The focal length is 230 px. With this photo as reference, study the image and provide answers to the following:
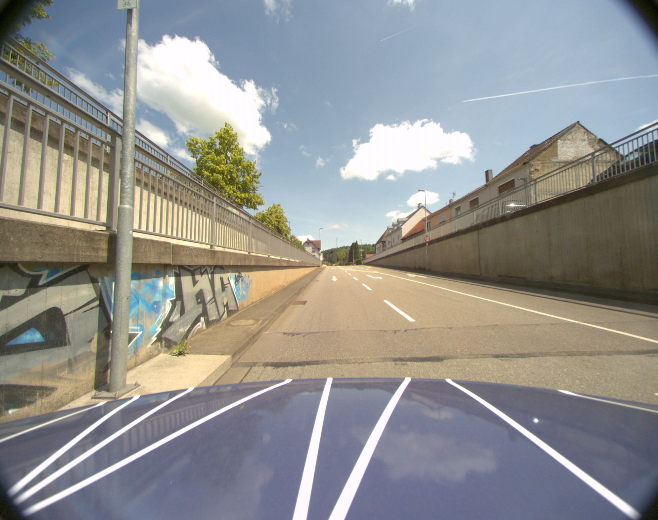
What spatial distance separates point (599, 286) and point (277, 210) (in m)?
32.2

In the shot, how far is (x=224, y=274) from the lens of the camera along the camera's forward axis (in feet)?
18.8

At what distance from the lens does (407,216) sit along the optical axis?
61118 mm

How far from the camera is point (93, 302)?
8.50 feet

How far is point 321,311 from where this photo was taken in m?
7.71

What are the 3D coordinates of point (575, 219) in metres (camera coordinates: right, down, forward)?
(9.98, -1.76, 9.40)

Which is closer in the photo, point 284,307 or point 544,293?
point 284,307

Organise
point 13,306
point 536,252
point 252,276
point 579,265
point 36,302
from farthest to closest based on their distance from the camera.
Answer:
point 536,252 → point 579,265 → point 252,276 → point 36,302 → point 13,306

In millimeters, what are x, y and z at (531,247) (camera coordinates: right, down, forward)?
(10040, -760, 11532)

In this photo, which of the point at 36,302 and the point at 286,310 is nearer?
the point at 36,302

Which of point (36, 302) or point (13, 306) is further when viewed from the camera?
point (36, 302)

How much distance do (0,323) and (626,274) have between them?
45.8 ft

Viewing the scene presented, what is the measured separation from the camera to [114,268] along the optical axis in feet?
7.99

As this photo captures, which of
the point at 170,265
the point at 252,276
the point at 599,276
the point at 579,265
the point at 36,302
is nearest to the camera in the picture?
the point at 36,302

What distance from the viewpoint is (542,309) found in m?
6.80

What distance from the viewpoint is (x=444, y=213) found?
35.0 meters

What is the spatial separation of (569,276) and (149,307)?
14137 millimetres

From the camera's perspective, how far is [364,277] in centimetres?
2091

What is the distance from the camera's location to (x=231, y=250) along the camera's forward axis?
249 inches

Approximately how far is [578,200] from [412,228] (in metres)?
44.5

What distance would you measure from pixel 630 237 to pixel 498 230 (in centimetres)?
617

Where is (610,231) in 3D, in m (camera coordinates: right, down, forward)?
(9.99, -1.10, 8.24)

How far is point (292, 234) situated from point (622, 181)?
53739mm
